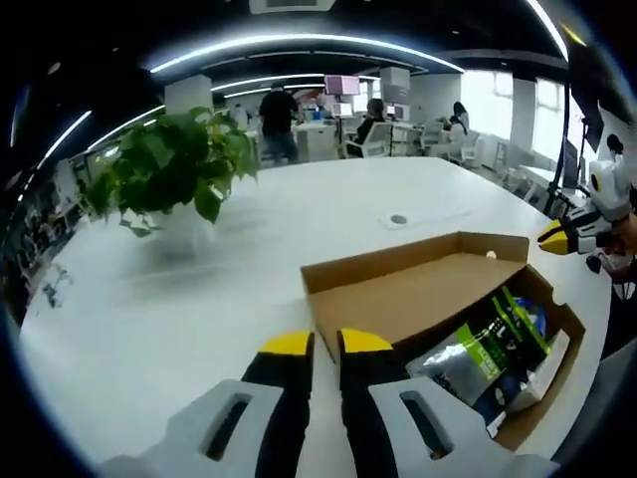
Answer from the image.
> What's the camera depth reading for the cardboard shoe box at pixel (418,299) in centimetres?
21.0 cm
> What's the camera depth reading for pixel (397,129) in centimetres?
351.0 cm
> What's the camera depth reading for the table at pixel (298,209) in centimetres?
53.7 cm
